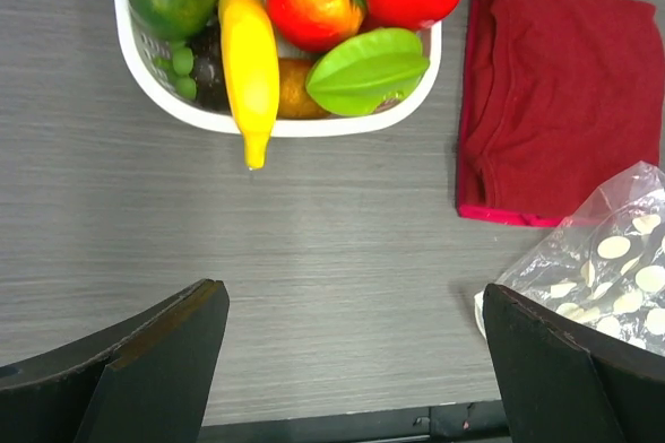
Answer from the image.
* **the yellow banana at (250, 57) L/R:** left
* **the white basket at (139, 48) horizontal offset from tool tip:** left: 15.2cm
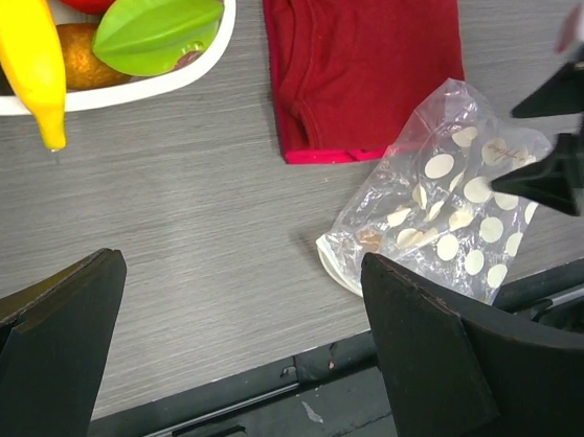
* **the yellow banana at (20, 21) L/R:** left
